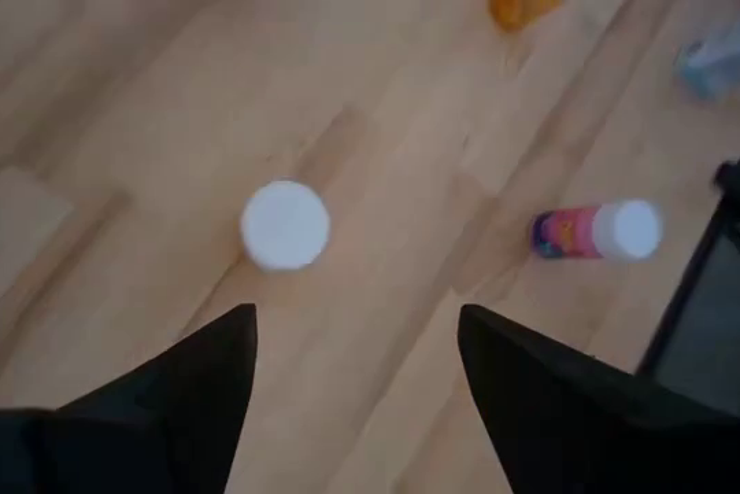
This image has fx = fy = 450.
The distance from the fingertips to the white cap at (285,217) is 12.4 cm.
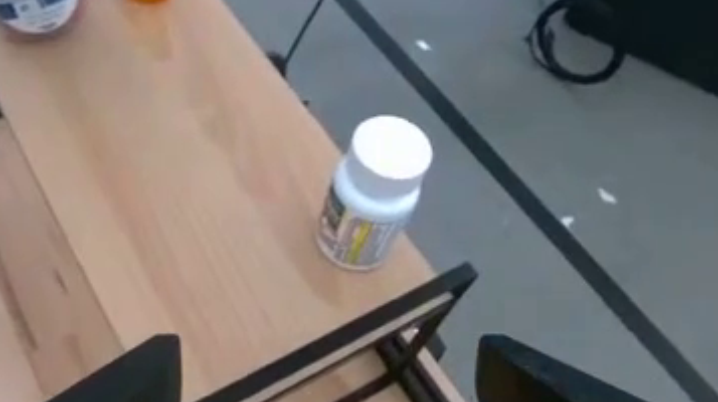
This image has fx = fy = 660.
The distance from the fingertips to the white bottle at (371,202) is 25.8 cm.
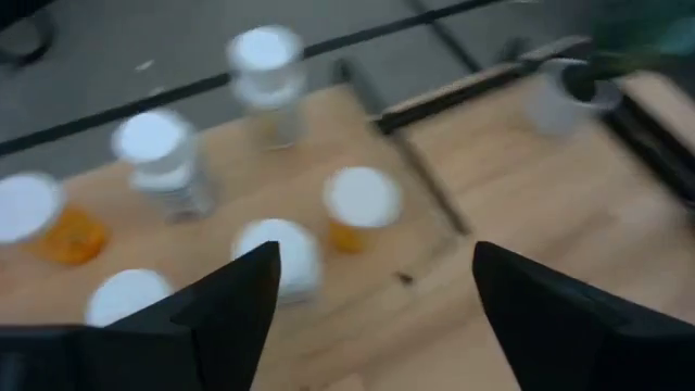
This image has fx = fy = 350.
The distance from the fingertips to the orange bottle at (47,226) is 21.7 cm.
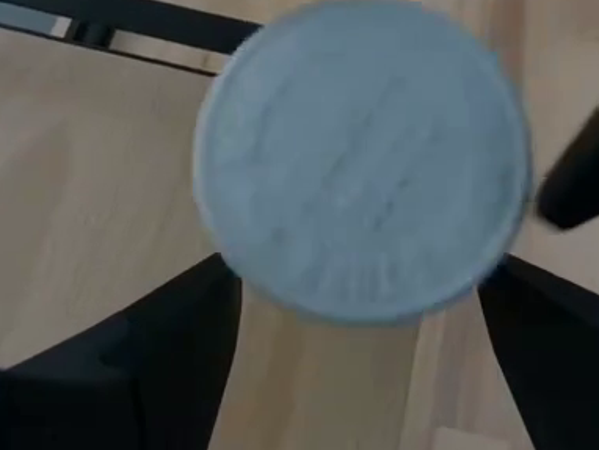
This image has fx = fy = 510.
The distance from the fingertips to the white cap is 4.9 cm.
